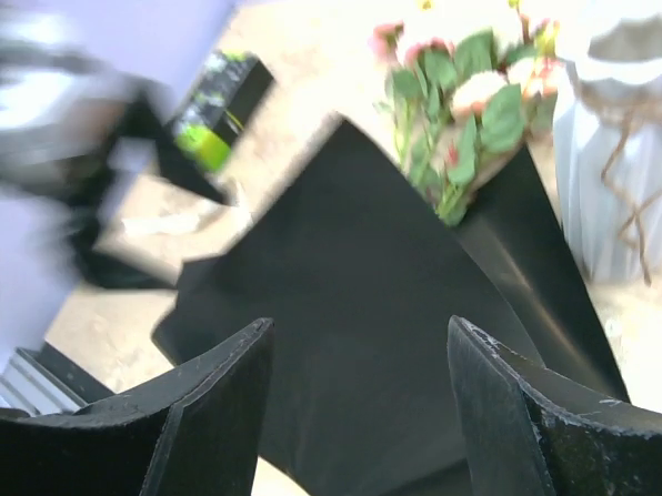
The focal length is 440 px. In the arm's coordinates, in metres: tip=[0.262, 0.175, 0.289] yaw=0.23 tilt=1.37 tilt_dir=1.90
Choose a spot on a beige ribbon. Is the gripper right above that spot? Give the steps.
Beige ribbon: at (628, 115)
Where the gripper would land: (499, 426)
Error right in the picture ≈ 0.111 m
Error up in the picture ≈ 0.105 m
Picture right, in the arm's axes = (cos(yaw), sin(yaw)) = (cos(0.23), sin(0.23)) = (0.974, 0.228)
Picture up, in the arm's axes = (-sin(yaw), cos(yaw)) = (-0.228, 0.974)
Move = error right × picture right + error up × picture up = 0.111 × (0.974, 0.228) + 0.105 × (-0.228, 0.974) = (0.084, 0.128) m
Target = tip + move = (0.262, 0.175) + (0.084, 0.128) = (0.346, 0.303) m
Length of the move = √(0.084² + 0.128²) = 0.153 m
Lined up (within 0.02 m)? 0.153 ≥ 0.02, so no
